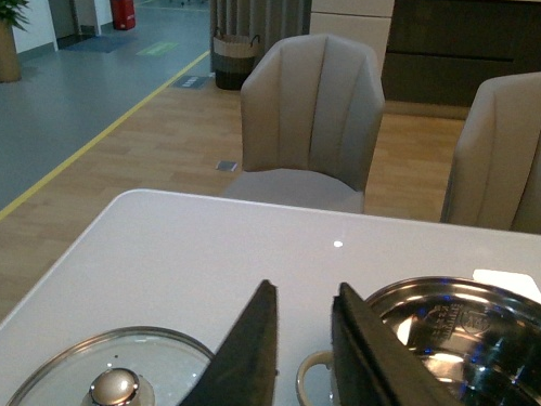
As for the surface at (204, 200) and the surface at (307, 94), the farther away is the surface at (307, 94).
From the viewpoint of this photo, the surface at (160, 290) is 24.3 inches away.
The vector from the surface at (204, 200) to the surface at (321, 354) has a length of 20.2 inches.
Of the surface at (464, 328) and the surface at (333, 118), nearest the camera position is the surface at (464, 328).
